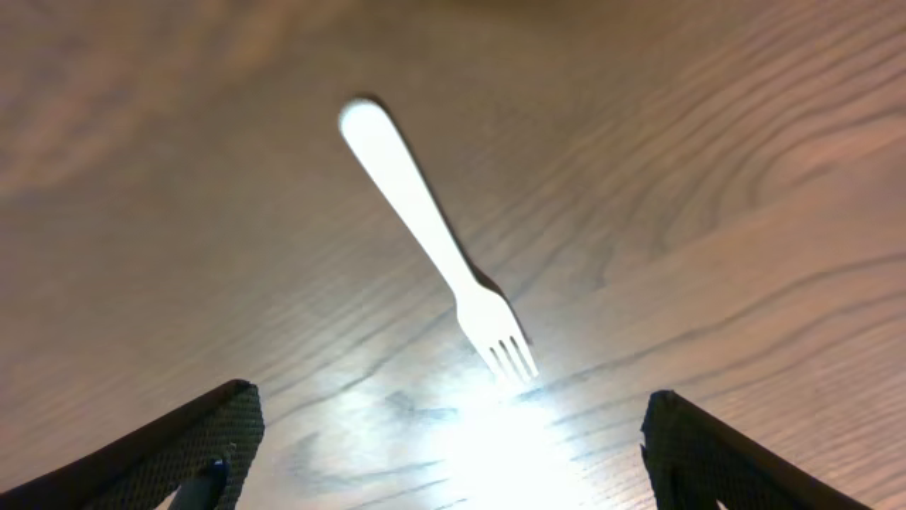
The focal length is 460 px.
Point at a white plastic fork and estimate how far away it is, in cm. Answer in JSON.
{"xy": [489, 323], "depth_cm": 23.4}
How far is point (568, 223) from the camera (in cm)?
22.4
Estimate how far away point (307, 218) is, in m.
0.222
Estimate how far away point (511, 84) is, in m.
0.208
